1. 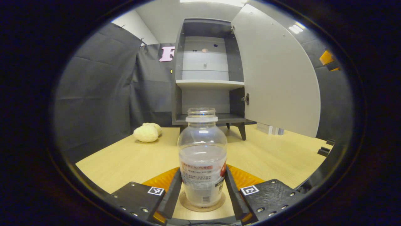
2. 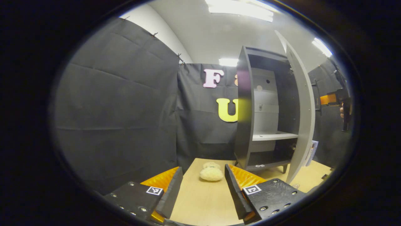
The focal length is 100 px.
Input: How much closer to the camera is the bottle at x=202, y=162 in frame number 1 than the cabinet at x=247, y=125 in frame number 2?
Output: 0.454 m
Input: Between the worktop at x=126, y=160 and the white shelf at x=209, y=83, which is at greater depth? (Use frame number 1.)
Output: the white shelf
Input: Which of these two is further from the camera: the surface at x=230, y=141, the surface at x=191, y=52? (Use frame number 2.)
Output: the surface at x=191, y=52
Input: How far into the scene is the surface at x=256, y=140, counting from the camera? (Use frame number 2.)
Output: about 0.475 m
